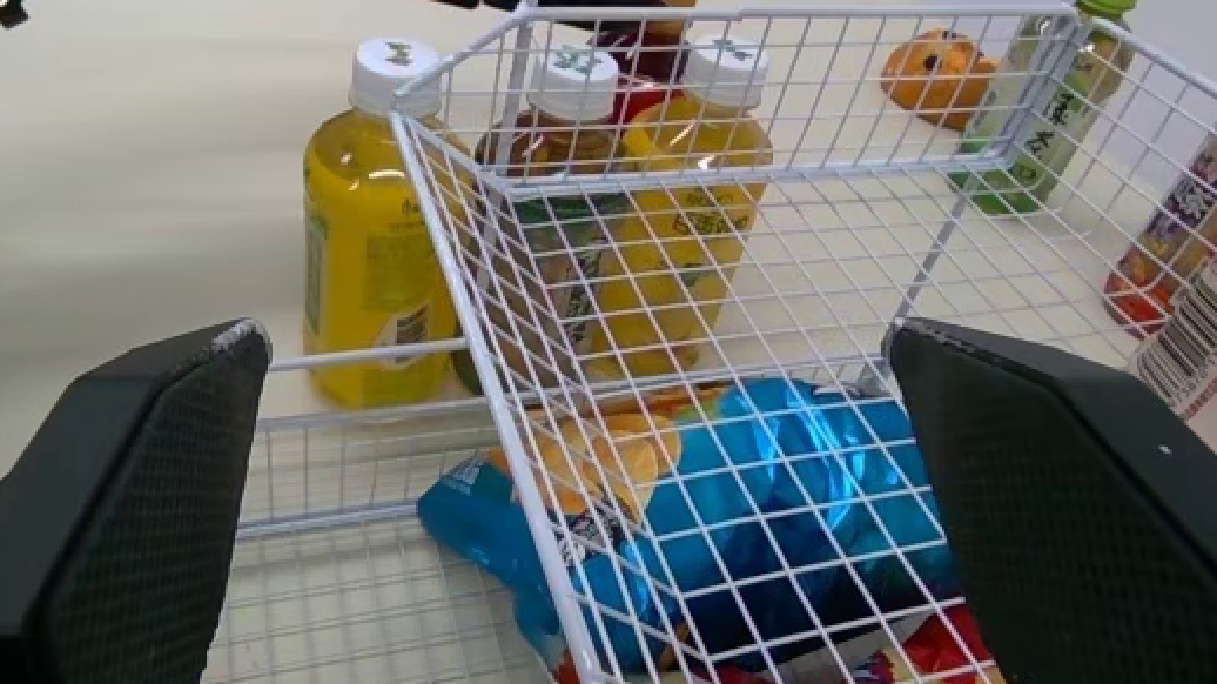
Question: Does the ribbed white cap at <727, 69> measure less than 6 centimeters from side to side? (yes/no)
Answer: yes

